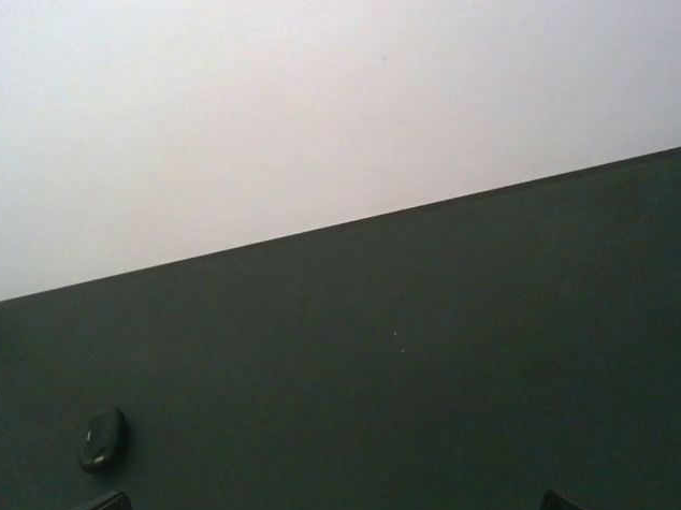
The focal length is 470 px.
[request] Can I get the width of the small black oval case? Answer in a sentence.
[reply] That'd be about 4.0 centimetres.
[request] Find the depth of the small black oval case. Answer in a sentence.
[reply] The camera is 43.9 centimetres from the small black oval case.
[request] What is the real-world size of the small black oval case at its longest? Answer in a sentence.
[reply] I'd say 6.1 centimetres.
